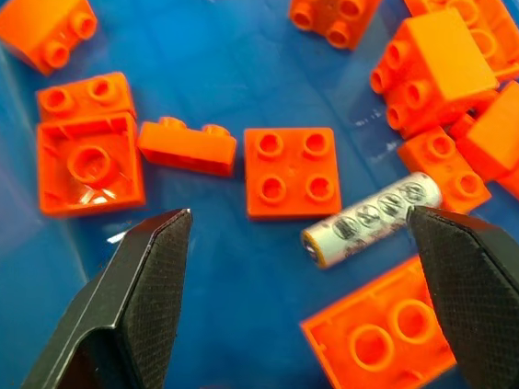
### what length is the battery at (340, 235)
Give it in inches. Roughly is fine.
2 in

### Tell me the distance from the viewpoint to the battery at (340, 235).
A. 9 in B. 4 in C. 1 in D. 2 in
B.

